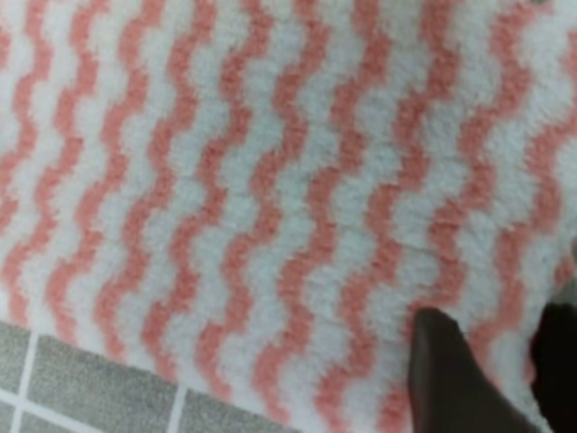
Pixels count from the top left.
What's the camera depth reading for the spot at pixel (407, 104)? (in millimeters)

That's 135 mm.

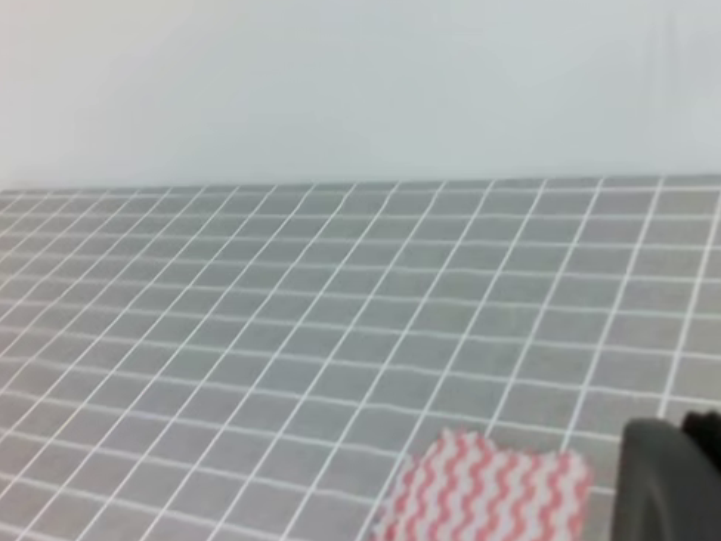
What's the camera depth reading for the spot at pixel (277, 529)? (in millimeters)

That's 527 mm.

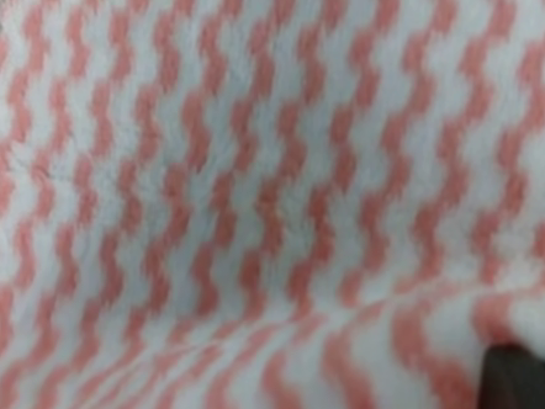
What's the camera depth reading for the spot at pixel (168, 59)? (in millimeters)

That's 187 mm.

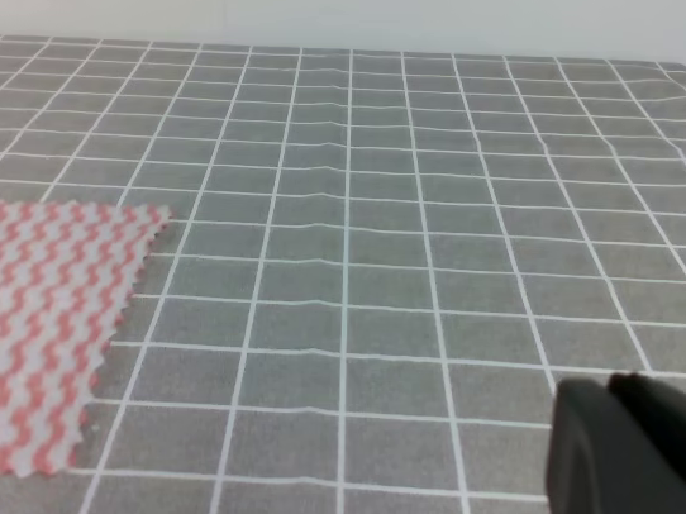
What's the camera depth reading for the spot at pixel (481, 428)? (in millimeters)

That's 326 mm.

